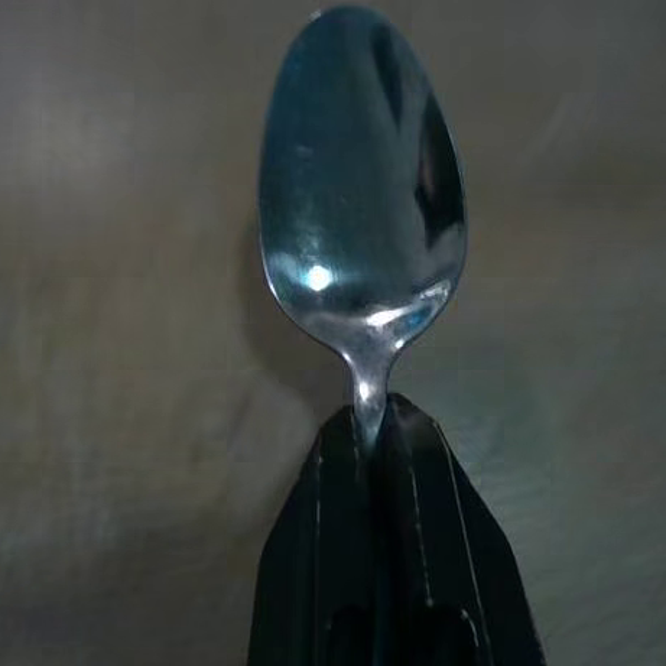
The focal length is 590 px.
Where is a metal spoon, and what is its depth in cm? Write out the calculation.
Pixel: (359, 187)
Opposite edges: (260, 238), (465, 220)
Apparent size = sqrt((465 - 260)**2 + (238 - 220)**2) = 206 px
Physical size ~ 3.8 cm
Distance = focal length * physical size / apparent size = 590 * 3.8 / 206 = 10.9 cm
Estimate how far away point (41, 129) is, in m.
0.162
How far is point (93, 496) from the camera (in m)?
0.122
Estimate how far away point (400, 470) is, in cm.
8.1
